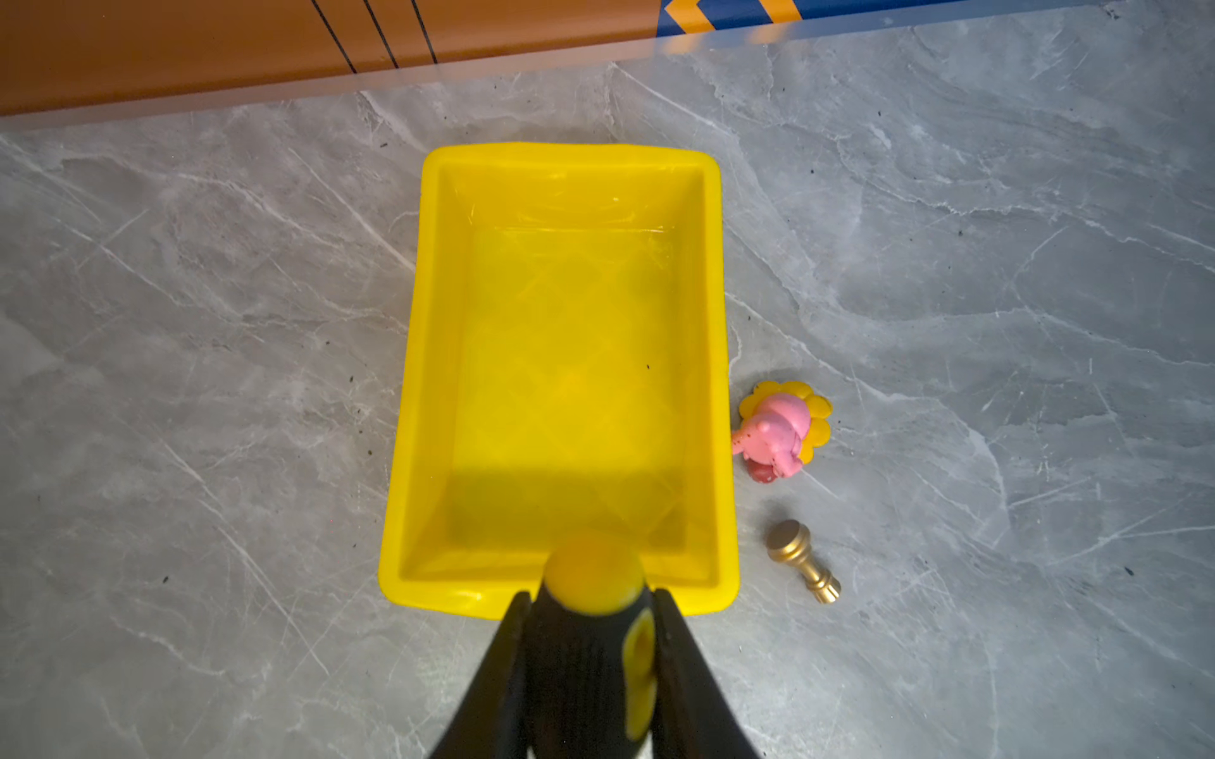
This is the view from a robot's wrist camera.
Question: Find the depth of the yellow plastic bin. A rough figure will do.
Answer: 303 mm

